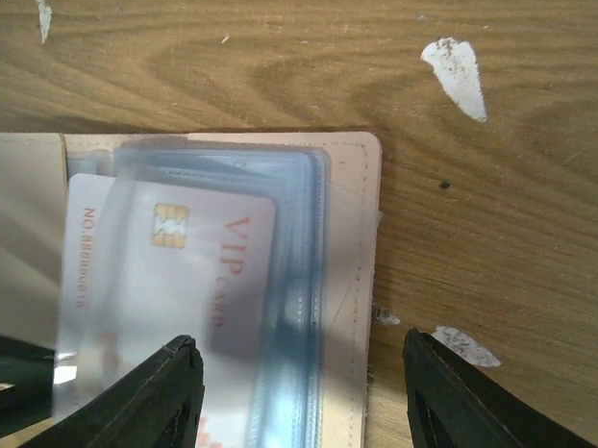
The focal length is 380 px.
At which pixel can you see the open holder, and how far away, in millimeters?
(353, 283), 102 millimeters

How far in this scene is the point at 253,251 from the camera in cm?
10.3

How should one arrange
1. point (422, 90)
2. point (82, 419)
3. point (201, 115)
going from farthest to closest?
point (201, 115)
point (422, 90)
point (82, 419)

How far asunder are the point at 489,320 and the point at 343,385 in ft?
0.143

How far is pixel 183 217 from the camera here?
0.346 feet

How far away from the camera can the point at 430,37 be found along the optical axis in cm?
9.2

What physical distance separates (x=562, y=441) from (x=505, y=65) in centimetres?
7.7

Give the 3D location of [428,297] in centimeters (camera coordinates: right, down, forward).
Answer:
(3.5, 2.0, 10.1)

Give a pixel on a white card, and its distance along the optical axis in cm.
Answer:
(175,273), 10.5 cm

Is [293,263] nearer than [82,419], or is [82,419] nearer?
[82,419]

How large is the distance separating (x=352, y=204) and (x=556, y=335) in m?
0.060

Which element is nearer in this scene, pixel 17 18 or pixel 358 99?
pixel 358 99

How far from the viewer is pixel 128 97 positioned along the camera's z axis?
0.123 m

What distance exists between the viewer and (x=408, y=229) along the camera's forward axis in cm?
10.0

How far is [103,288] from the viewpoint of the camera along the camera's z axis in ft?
0.358

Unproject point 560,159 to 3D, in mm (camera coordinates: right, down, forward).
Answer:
(61, -15, 87)

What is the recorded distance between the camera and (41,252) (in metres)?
0.130

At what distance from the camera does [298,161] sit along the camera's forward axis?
101 mm

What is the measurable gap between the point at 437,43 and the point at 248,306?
0.273 ft
